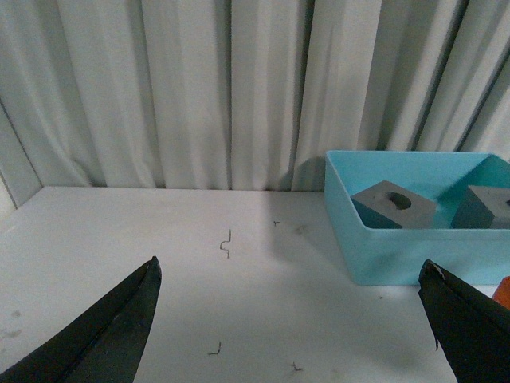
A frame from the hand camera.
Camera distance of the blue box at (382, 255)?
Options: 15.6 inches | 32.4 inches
15.6 inches
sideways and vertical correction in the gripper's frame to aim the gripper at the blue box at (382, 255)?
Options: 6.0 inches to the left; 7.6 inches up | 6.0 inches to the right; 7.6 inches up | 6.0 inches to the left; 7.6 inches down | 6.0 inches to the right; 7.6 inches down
6.0 inches to the right; 7.6 inches down
